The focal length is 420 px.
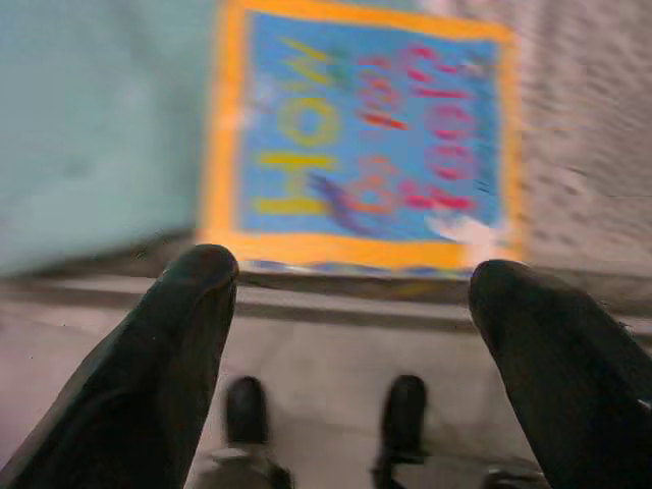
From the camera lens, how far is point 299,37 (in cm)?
23.0

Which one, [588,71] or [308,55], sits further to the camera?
[588,71]

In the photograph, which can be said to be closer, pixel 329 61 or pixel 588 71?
pixel 329 61

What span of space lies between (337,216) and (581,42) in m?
0.203

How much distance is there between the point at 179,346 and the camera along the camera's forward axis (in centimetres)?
6.4

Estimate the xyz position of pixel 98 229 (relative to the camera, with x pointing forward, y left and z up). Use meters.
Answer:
(0.213, 0.120, 0.008)

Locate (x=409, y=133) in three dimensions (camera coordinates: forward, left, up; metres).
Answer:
(0.232, -0.044, 0.063)

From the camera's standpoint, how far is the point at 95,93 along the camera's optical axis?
217 mm

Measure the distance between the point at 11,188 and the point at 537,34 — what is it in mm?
315

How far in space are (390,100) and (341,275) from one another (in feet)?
0.334

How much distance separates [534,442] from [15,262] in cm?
24.3

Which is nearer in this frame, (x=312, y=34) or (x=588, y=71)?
(x=312, y=34)

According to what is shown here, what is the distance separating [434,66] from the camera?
23.9 centimetres

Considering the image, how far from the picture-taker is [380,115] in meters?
0.230

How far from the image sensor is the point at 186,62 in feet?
0.730

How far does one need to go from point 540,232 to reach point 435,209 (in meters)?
0.069

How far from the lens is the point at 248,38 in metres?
0.228

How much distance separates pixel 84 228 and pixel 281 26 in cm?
15.2

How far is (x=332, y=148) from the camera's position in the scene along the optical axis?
0.741 ft

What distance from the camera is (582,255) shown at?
0.253 m

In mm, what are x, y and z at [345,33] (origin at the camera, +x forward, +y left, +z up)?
(234, -9, 121)
